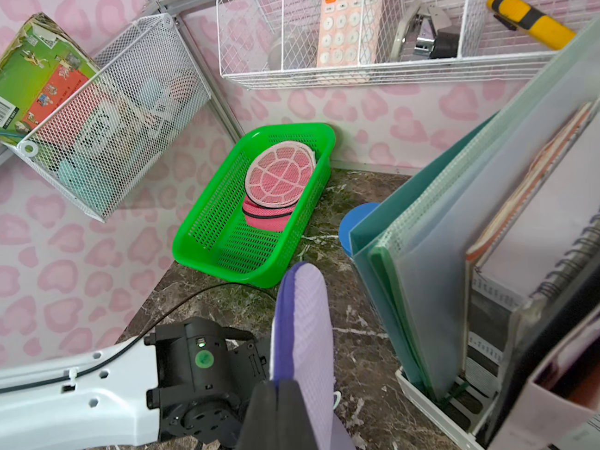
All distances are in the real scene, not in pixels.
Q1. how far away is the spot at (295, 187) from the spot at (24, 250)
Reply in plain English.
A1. The distance separating the spot at (24, 250) and the spot at (295, 187) is roughly 54.2 centimetres.

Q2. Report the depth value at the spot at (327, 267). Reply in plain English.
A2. From where the picture was taken, the spot at (327, 267) is about 58.5 centimetres away.

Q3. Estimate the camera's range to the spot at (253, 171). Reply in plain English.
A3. The spot at (253, 171) sits 72.9 centimetres from the camera.

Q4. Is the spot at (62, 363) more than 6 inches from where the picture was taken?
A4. Yes.

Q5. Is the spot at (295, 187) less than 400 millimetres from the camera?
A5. No.

